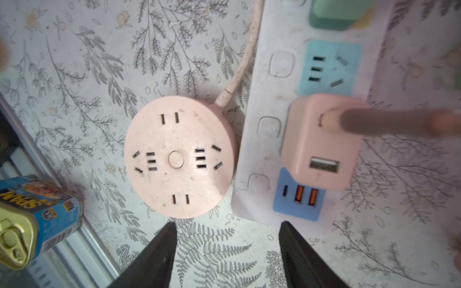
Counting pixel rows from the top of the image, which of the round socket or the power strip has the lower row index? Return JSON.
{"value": "the power strip"}
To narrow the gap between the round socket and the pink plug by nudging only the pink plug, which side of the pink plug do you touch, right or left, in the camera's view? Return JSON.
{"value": "right"}
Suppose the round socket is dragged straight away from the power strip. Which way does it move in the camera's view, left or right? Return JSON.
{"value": "left"}
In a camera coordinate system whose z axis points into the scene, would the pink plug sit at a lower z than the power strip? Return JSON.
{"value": "yes"}
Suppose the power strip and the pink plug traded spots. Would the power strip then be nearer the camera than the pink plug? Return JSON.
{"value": "yes"}
